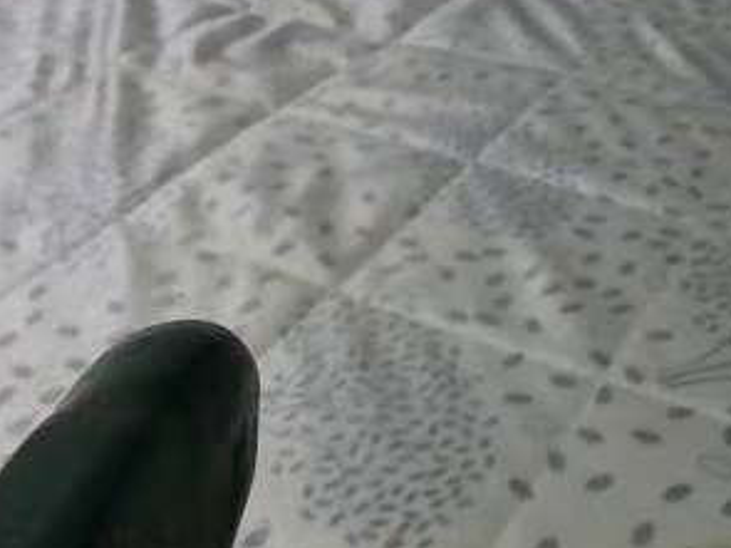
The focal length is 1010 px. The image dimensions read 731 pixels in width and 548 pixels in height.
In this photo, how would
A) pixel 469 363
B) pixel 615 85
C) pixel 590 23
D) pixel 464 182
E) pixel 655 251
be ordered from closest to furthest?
1. pixel 469 363
2. pixel 655 251
3. pixel 464 182
4. pixel 615 85
5. pixel 590 23

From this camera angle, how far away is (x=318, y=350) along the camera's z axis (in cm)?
31.8

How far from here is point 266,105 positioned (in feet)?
1.482

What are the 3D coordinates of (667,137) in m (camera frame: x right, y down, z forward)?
(0.127, -0.057, 0.414)

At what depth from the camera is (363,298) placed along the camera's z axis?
0.339m

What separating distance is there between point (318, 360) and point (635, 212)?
0.137 meters

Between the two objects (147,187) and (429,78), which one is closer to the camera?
(147,187)

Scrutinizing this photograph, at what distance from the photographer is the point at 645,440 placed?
27.7 centimetres

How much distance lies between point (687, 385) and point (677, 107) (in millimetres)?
182

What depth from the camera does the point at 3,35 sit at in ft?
1.713

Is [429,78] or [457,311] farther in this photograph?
[429,78]

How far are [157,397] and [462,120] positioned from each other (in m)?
0.362

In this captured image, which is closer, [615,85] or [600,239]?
[600,239]

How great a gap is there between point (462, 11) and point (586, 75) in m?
0.095

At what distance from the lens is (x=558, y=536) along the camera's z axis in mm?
255

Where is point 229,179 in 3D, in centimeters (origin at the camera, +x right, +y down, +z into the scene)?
(-5.1, -3.6, 40.3)

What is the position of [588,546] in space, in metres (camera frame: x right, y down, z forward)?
(0.057, 0.070, 0.251)

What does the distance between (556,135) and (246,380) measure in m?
0.337

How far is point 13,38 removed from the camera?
0.519 metres

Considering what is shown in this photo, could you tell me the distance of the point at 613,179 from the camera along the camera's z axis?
15.27 inches

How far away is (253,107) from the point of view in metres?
0.450

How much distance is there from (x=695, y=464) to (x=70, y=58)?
35.6 centimetres

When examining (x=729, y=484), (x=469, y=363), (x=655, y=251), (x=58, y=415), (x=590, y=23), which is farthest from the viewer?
(x=590, y=23)
